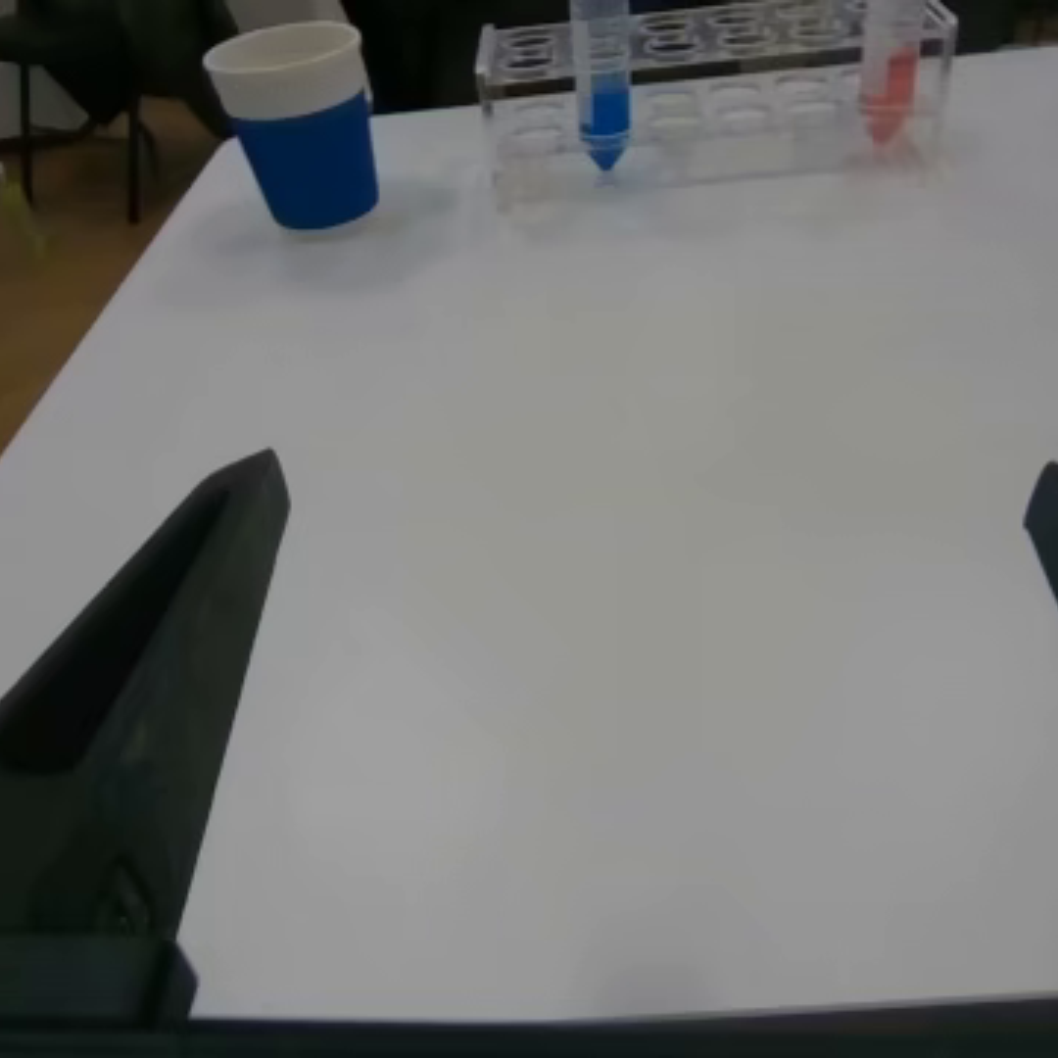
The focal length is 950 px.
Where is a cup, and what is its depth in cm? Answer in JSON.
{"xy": [286, 72], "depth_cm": 43.6}
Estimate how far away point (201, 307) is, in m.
0.464
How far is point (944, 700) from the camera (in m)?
0.261
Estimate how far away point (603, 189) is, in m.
0.515
